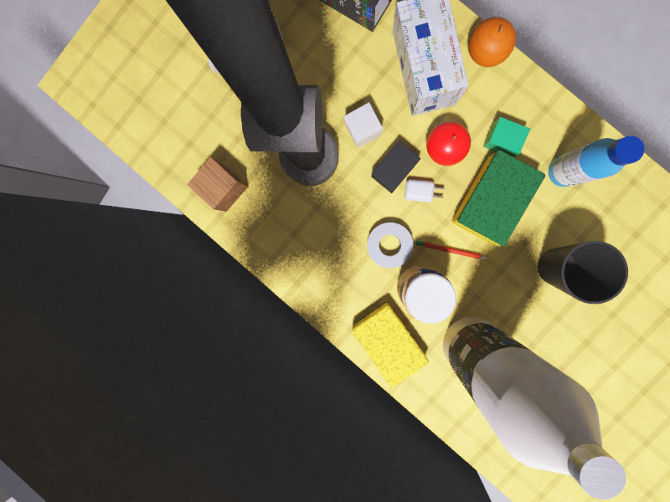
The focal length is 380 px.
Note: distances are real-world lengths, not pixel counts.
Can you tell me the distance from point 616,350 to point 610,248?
188 mm

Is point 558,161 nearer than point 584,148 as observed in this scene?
No

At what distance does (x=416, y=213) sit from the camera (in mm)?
566

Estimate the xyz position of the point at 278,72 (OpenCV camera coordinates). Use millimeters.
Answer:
(-40, -125, 265)

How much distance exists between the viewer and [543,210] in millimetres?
551

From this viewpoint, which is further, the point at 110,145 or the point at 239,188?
the point at 110,145

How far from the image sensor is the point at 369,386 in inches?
51.38

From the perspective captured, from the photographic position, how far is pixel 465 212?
0.52 m

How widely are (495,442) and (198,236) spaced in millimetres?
1099

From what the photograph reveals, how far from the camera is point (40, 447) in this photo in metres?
0.39

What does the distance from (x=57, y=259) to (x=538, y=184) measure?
781 mm

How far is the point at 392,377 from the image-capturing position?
54.3 cm

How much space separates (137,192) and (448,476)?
4.835 ft

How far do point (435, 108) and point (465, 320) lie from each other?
0.31 meters

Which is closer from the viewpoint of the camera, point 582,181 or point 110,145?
point 582,181

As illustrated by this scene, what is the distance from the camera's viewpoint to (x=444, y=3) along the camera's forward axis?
48.2cm

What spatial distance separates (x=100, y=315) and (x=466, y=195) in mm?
610

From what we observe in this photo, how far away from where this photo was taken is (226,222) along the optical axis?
0.59 metres

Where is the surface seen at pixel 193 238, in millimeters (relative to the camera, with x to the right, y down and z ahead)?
(-474, -41, 1270)

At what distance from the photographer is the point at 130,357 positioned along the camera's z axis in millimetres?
586

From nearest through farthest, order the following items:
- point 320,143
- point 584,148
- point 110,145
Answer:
point 320,143, point 584,148, point 110,145

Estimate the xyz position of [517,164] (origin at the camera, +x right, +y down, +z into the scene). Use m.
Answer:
(0.248, -0.118, 0.513)

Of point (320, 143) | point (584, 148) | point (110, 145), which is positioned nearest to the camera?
point (320, 143)
